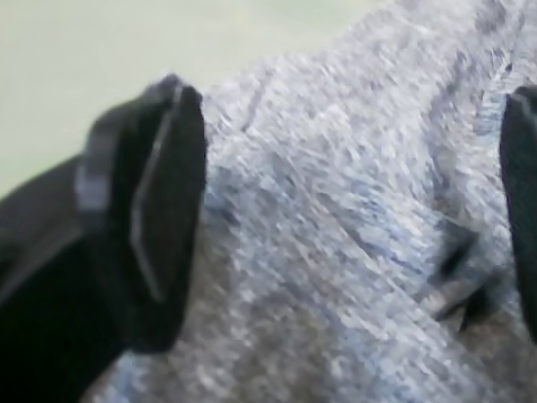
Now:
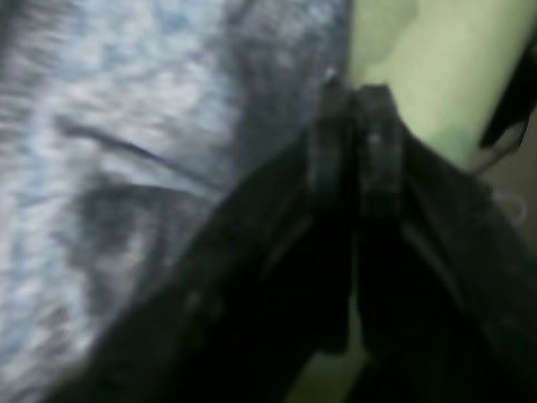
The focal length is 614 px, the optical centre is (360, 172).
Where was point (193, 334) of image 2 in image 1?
on the gripper
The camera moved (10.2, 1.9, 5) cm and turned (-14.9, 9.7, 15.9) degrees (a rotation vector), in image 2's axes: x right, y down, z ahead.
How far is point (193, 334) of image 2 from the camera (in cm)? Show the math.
Match in image 1: it moves with the camera, so can't triangulate
Depth ~ 6.6 cm
